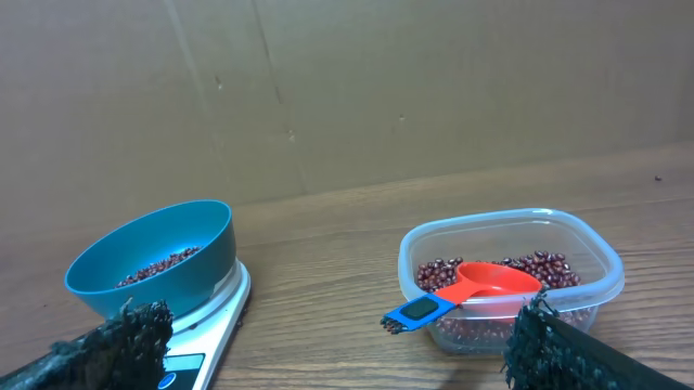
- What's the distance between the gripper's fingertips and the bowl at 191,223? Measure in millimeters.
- Approximately 400 millimeters.
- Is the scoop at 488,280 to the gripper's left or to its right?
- It's right for the scoop at 488,280.
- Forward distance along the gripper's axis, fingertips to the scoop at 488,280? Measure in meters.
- 0.157 meters more.
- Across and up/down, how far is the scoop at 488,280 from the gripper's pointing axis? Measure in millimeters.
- The gripper should go 115 millimeters right and 109 millimeters down.
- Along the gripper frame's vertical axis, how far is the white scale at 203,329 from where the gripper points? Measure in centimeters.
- Shift 19.6 centimeters down.
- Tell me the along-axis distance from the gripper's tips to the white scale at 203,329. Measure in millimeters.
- 187 millimeters ahead.
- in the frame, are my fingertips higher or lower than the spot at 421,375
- The fingertips are higher in the frame.
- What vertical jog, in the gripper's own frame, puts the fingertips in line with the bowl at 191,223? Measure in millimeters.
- The up/down move of the end effector in its own frame that lines it up with the bowl at 191,223 is 148 millimeters down.
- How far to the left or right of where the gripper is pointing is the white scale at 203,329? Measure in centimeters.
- From here, 14.1 centimeters left.
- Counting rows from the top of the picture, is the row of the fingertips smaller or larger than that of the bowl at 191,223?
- The row number is larger for the fingertips.
